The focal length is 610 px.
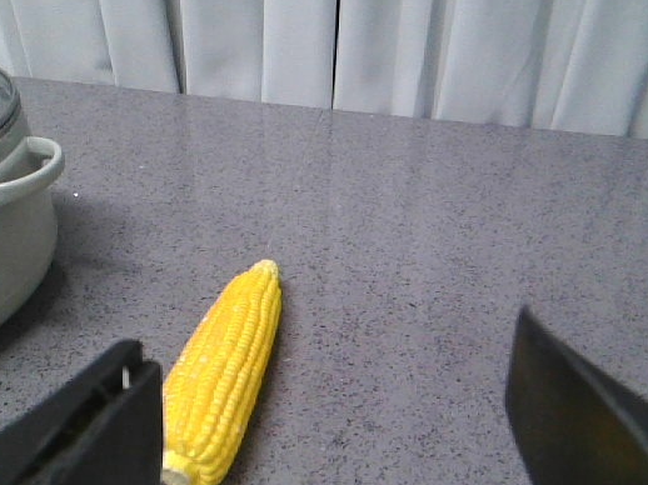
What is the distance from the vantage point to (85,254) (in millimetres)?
498

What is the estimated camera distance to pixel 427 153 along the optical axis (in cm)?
67.9

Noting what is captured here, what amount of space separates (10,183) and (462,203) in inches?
15.63

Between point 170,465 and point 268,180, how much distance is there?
0.349 metres

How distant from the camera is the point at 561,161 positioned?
0.675 meters

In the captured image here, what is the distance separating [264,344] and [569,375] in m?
0.302

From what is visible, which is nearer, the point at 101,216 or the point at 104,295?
the point at 104,295

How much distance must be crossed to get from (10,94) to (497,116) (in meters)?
0.540

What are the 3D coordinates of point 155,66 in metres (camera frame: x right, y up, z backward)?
(-0.213, 0.222, -0.769)

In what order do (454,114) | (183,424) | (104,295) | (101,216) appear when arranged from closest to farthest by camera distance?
(183,424) < (104,295) < (101,216) < (454,114)

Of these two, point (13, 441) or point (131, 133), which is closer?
point (13, 441)

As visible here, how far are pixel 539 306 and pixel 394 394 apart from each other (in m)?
0.149

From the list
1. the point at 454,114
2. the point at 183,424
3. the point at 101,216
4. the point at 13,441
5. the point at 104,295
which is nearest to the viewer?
the point at 13,441

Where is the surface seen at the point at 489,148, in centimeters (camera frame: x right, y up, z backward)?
(18.8, 10.7, -69.6)

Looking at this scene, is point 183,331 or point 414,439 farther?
point 183,331

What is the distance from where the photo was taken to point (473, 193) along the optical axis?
2.006ft

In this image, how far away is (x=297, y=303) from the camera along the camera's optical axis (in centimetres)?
46.3

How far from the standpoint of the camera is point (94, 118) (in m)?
0.709

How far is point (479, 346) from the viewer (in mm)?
434

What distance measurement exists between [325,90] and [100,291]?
406mm

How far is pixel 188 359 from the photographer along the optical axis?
1.154 ft

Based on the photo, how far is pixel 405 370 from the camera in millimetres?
413

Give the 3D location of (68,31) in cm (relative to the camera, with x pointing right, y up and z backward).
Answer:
(-32.0, 26.4, -76.2)
